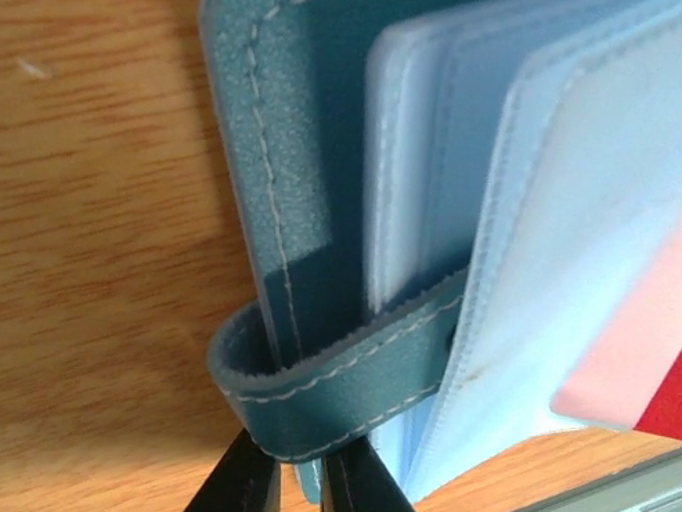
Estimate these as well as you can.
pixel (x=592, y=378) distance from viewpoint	10 cm
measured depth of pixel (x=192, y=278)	7 cm
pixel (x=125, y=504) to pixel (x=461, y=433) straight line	6 cm
